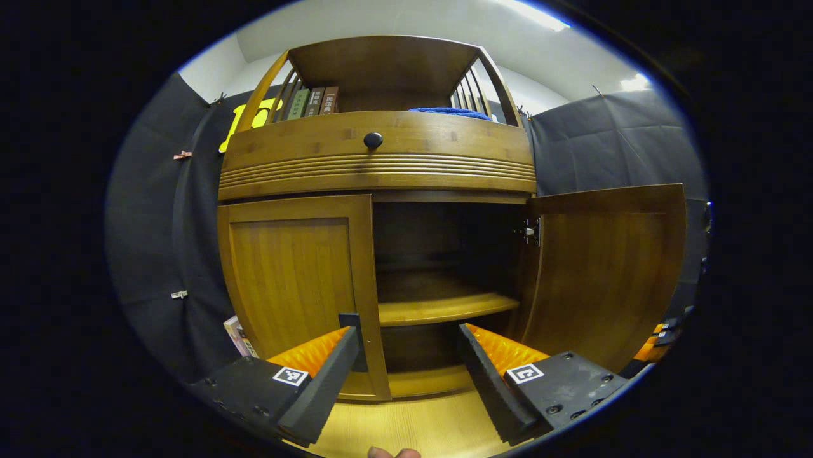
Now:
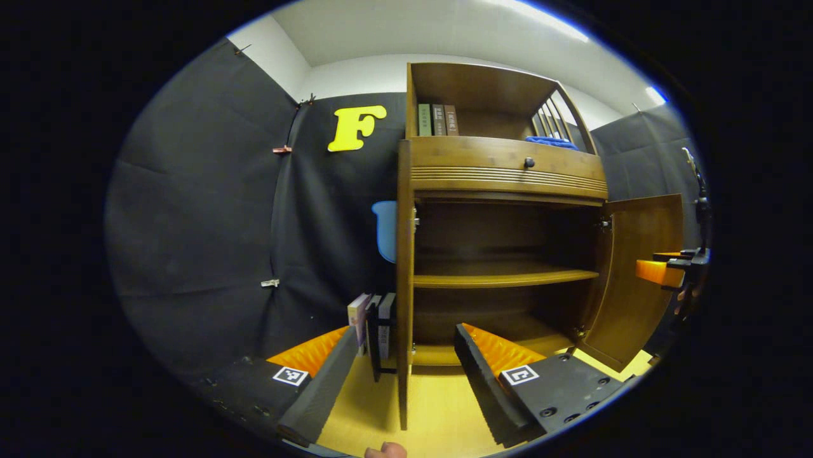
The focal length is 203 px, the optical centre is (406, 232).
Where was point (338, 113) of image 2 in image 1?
[236, 110]
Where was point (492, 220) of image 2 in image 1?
[378, 222]
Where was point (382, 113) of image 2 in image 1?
[277, 105]
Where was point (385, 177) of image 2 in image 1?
hidden
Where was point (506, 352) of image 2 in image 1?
on the gripper
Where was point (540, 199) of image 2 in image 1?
[392, 197]
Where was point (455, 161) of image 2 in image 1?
[266, 156]
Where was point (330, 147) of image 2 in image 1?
[221, 149]
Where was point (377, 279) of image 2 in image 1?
hidden
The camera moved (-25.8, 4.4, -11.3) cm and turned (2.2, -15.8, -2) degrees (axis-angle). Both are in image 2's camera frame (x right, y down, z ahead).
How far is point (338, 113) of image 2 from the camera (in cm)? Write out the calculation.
Match in image 1: (236, 110)
Lens distortion: too large to triangulate
Depth by eye ≈ 88.5 cm
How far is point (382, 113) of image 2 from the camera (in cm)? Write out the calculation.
Match in image 1: (277, 105)
Lens distortion: too large to triangulate
Depth by eye ≈ 89.5 cm
